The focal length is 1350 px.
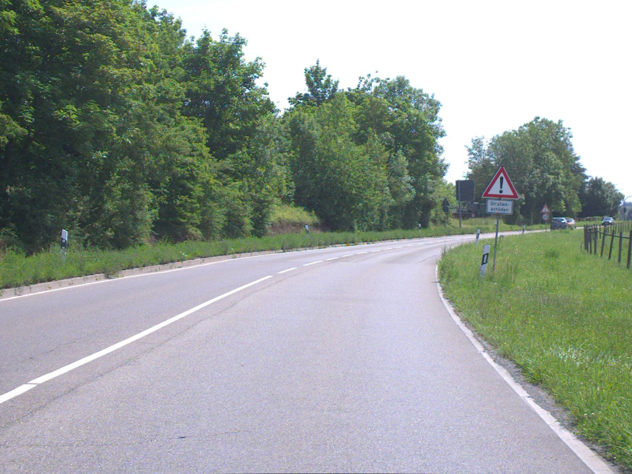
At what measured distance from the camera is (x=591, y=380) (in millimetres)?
11173

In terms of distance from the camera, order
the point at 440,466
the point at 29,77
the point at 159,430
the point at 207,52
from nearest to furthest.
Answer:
the point at 440,466 → the point at 159,430 → the point at 29,77 → the point at 207,52

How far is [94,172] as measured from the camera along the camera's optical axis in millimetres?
46259

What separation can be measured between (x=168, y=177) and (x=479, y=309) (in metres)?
37.4

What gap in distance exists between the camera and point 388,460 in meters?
8.38

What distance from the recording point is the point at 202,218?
205ft

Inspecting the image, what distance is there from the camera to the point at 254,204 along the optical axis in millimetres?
67077

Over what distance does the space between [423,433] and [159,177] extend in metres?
48.0

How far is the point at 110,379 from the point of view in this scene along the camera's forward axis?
11.9 metres

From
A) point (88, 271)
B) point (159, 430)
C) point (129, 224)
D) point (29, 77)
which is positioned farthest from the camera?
point (129, 224)

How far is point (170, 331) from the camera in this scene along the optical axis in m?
16.9

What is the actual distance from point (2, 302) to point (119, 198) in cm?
2470

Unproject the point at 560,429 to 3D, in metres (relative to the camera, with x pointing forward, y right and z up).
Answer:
(9.68, 1.75, -1.37)

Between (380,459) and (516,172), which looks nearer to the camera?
(380,459)

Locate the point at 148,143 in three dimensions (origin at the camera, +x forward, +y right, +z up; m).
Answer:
(48.76, -6.03, 3.36)

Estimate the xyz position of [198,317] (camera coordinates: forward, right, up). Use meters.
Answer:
(19.13, -1.66, -1.13)

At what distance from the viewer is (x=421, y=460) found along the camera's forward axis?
334 inches

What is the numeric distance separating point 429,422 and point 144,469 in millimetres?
2809

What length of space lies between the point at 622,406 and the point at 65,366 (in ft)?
18.3

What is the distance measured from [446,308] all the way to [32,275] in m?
8.13

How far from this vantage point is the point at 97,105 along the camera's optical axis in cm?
4281

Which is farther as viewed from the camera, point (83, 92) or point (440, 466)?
point (83, 92)

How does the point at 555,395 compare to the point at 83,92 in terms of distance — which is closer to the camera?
the point at 555,395
